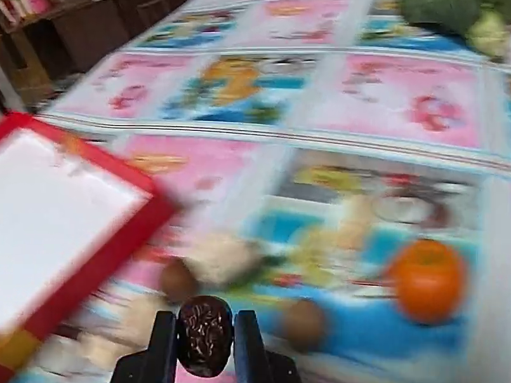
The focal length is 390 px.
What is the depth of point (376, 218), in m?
0.188
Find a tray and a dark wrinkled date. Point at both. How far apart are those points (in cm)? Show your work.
Tray: at (4, 125), depth ≈ 37.1 cm
Dark wrinkled date: at (204, 339), depth ≈ 11.7 cm
Difference across the image ≈ 25.5 cm
Depth difference = 37.1 − 11.7 = 25.4 cm
Distance = √(difference across the image² + depth difference²) = √(25.5² + 25.4²) = 36.0 cm
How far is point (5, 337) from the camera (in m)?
0.175
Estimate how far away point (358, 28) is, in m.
0.351
